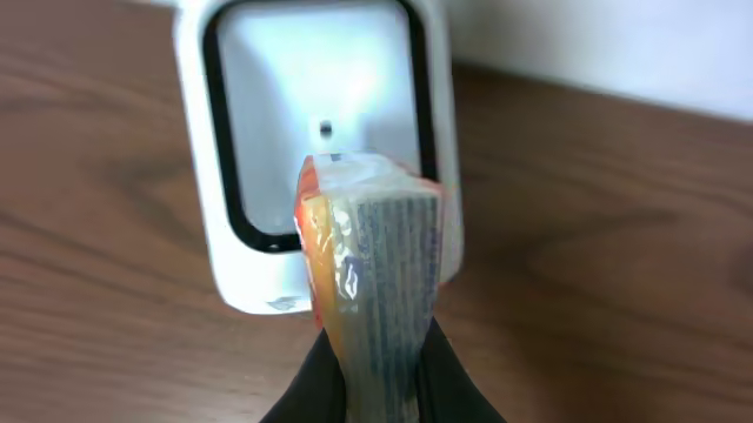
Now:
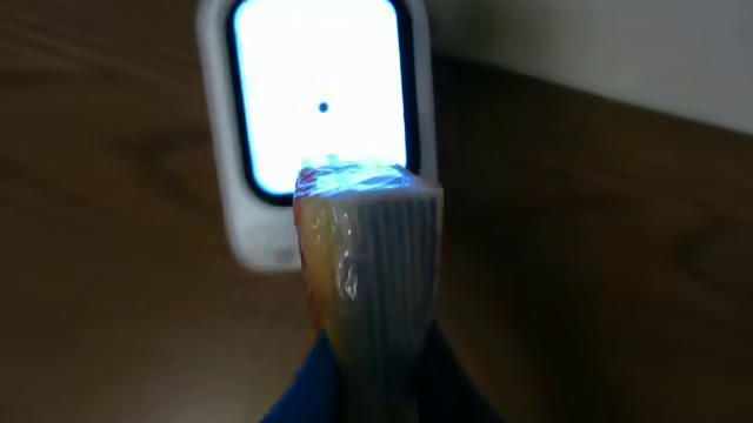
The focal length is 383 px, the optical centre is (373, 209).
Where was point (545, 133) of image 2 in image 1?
[566, 139]
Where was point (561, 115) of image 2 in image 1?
[582, 119]
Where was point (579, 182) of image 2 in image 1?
[607, 191]
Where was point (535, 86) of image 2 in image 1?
[552, 89]
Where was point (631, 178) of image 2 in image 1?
[663, 183]
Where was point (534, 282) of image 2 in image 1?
[565, 305]
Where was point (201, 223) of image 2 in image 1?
[193, 258]
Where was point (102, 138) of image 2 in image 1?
[82, 169]
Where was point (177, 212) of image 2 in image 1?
[166, 247]
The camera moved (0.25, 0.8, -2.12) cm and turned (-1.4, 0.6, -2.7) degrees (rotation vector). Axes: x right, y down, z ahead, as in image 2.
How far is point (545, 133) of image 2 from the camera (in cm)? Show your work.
Match in image 1: (566, 139)
Lens distortion: small
Corrected for the turn = (566, 139) rotated by (1.4, -0.6, 2.7) degrees = (565, 139)
Shift in x = 565 - 545 = 20 px
Pixels from centre = 565 - 373 = 192 px
Depth = (focal length * move right - pixels from centre * move ahead) / shift = (383 * 0.25 - 192 * (-2.12)) / 20 = (95.75 - (-407.04)) / 20 = 502.79 / 20 = 25.1 cm
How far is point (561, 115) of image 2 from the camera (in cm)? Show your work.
Match in image 1: (582, 119)
Lens distortion: small
Corrected for the turn = (582, 119) rotated by (1.4, -0.6, 2.7) degrees = (582, 119)
Shift in x = 582 - 561 = 21 px
Pixels from centre = 582 - 373 = 209 px
Depth = (focal length * move right - pixels from centre * move ahead) / shift = (383 * 0.25 - 209 * (-2.12)) / 21 = (95.75 - (-443.08)) / 21 = 538.83 / 21 = 25.7 cm
